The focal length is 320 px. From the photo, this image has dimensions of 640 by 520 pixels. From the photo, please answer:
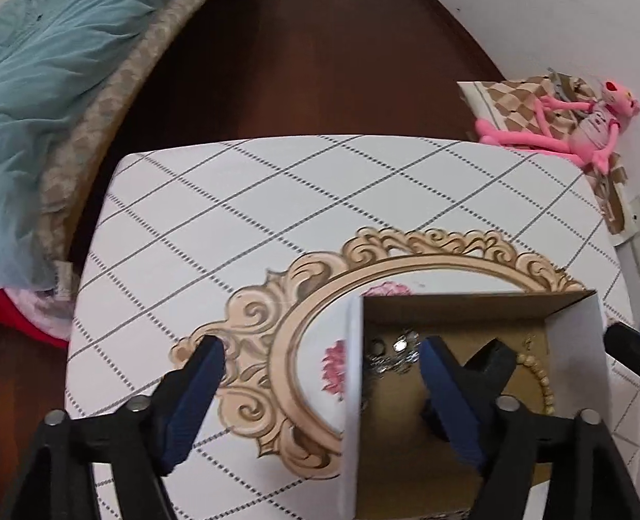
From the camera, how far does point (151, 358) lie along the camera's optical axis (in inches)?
8.45

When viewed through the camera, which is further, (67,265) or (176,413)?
(67,265)

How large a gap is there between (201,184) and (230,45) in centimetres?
128.4

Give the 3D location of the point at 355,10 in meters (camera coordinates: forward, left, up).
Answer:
(1.307, -0.192, 1.335)

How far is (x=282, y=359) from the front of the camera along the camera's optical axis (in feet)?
0.711

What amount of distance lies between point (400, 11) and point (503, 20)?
745 millimetres

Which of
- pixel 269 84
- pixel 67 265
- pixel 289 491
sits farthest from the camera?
pixel 269 84

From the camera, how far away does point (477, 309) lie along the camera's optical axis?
7.25 inches

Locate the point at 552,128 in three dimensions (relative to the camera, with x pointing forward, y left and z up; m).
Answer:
(0.612, -0.612, 0.341)

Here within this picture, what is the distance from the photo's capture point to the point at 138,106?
3.254 feet

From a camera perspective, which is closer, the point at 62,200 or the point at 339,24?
the point at 62,200

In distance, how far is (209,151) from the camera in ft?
0.971

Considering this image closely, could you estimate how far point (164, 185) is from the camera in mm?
281

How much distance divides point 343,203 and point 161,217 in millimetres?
167

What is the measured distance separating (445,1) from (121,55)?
1676 mm

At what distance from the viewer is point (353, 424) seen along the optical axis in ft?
0.445

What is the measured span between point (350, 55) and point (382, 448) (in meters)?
1.324

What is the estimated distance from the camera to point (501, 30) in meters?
0.839

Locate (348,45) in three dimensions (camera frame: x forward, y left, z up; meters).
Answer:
(1.128, -0.122, 0.913)

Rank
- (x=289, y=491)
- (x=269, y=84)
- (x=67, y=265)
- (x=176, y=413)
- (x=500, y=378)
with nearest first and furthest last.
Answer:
(x=176, y=413) → (x=500, y=378) → (x=289, y=491) → (x=67, y=265) → (x=269, y=84)

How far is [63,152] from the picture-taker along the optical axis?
12.49 inches

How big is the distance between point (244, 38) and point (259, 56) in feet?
0.721
